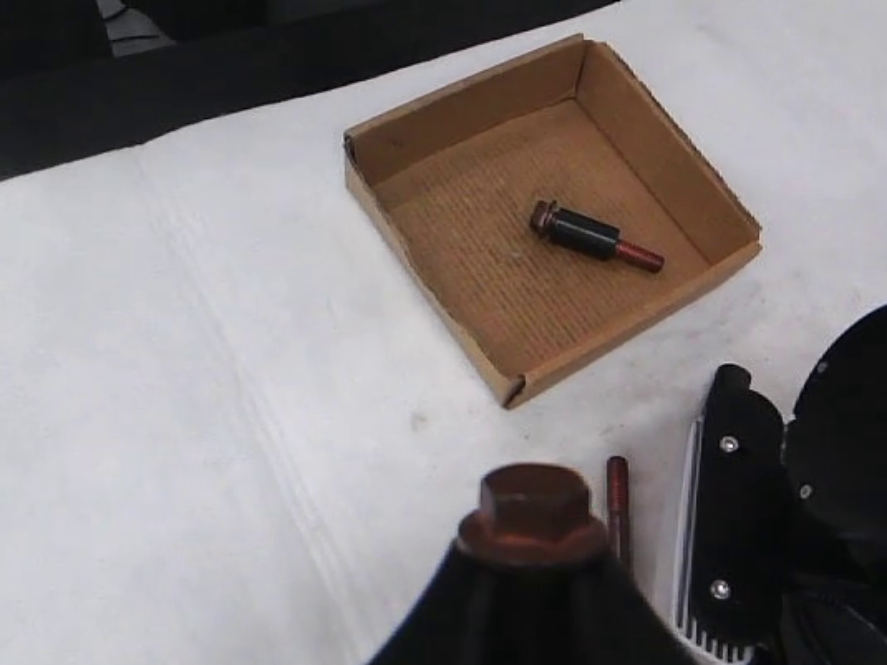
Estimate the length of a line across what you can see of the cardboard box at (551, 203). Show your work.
Actual span: about 15.8 cm
Edge pixels: (464, 80), (640, 329)
Apparent span = sqrt((640 - 464)^2 + (329 - 80)^2) = 305 px
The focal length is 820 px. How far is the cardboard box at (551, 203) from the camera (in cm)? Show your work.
Depth = focal length * actual span / apparent span = 820 * 15.8 / 305 = 42.5 cm
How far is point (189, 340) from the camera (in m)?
0.378
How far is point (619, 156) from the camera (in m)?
0.471
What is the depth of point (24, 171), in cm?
39.9
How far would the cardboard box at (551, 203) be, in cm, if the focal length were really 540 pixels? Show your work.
Depth = focal length * actual span / apparent span = 540 * 15.8 / 305 = 28.0 cm
